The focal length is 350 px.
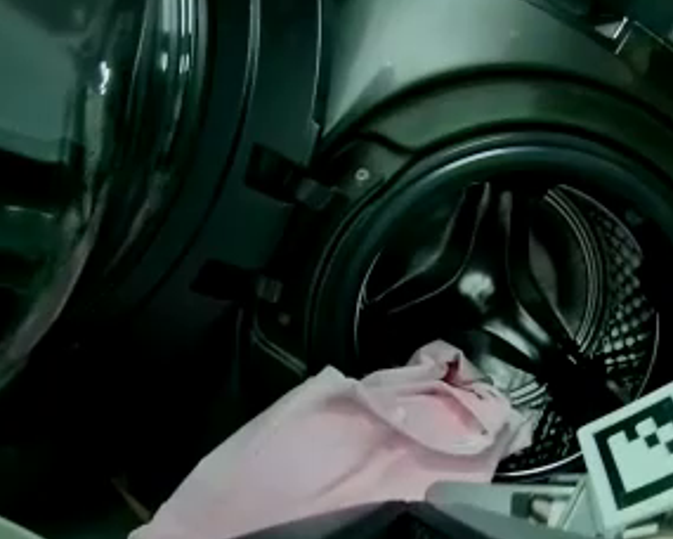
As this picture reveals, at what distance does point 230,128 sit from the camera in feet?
0.651

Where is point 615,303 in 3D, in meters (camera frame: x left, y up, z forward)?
(-0.502, -0.049, 0.524)

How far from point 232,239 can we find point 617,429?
259 mm

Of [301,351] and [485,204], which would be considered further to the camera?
[485,204]

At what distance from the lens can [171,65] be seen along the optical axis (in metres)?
0.156

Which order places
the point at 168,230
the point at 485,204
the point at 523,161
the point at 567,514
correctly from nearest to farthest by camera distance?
the point at 567,514
the point at 168,230
the point at 523,161
the point at 485,204

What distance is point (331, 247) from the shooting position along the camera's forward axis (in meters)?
0.292

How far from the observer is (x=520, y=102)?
0.233m

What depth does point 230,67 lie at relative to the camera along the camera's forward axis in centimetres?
18.1

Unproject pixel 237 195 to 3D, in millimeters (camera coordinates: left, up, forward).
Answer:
(61, 46, 221)

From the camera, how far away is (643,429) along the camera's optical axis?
129 mm

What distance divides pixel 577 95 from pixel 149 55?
0.268 metres

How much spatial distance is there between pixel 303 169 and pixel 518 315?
0.596 metres

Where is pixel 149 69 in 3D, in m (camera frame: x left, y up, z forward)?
(0.083, 0.089, 0.146)

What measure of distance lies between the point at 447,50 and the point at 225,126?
0.552 feet

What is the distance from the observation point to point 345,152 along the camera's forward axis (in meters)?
0.278

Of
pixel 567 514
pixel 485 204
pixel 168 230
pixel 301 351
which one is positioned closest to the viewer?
pixel 567 514

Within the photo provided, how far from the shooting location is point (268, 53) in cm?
18.8

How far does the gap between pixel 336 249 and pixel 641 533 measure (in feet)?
0.896

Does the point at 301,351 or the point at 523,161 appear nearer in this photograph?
the point at 523,161

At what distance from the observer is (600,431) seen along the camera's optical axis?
0.149 metres

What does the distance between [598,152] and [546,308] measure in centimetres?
48.3

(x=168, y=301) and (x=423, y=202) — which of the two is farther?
(x=423, y=202)
